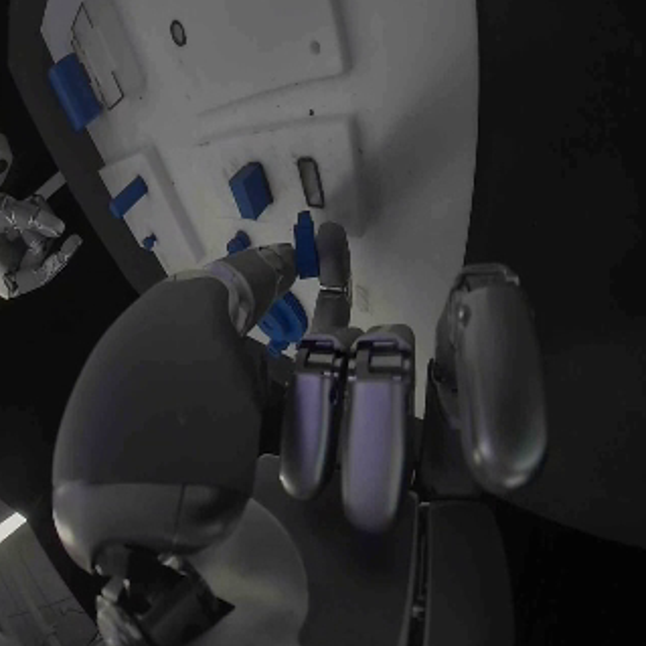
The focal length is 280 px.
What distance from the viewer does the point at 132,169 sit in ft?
0.650

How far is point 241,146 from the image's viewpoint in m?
0.136

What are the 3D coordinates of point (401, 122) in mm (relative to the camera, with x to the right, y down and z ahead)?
(35, -66, 101)

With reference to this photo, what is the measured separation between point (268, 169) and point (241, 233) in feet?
0.237

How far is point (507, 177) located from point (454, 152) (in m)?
0.024

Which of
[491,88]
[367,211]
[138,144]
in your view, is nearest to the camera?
[491,88]

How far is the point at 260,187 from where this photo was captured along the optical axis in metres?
0.143

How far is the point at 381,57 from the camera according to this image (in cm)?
8.7

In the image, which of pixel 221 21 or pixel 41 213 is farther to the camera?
pixel 41 213

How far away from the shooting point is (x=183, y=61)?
4.35 inches

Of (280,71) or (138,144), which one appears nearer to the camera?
(280,71)

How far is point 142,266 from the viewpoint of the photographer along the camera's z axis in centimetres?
42.0

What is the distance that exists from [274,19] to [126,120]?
7.35 inches

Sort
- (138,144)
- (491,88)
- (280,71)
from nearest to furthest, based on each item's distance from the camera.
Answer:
(491,88) < (280,71) < (138,144)

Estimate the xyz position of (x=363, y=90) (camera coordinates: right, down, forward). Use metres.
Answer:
(0.020, -0.077, 0.099)

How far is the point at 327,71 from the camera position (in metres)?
0.092

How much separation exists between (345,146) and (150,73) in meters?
0.149

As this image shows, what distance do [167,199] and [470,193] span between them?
22.9 cm

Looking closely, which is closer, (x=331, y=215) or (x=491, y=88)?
(x=491, y=88)

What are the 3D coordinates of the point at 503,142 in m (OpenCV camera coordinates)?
(0.073, -0.054, 0.087)

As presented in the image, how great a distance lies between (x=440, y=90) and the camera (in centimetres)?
8.5

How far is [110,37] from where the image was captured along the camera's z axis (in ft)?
0.345

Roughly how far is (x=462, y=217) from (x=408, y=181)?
0.028m
